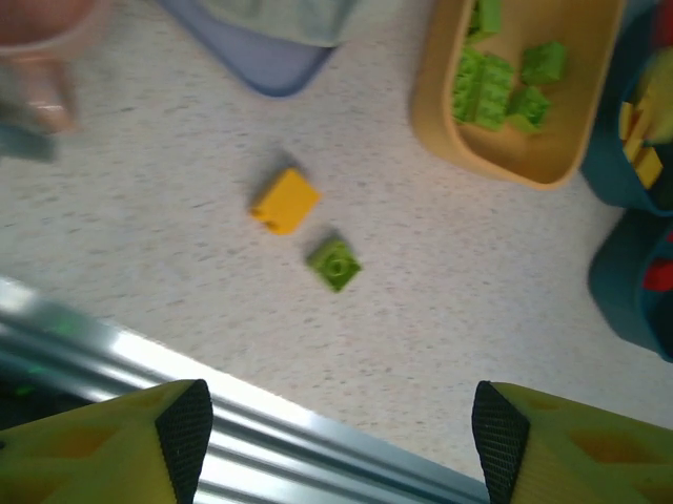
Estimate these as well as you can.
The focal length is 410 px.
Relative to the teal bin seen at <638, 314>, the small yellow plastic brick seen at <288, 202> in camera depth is closer.
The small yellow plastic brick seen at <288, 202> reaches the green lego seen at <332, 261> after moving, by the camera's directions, 3.1 cm to the right, 4.4 cm down and 3.1 cm forward.
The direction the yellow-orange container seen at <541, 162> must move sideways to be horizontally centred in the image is left.
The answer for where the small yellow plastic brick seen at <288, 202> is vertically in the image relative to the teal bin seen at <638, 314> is up.
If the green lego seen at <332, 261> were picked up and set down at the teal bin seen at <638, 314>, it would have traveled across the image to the right.
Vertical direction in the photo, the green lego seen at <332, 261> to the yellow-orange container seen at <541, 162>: up.
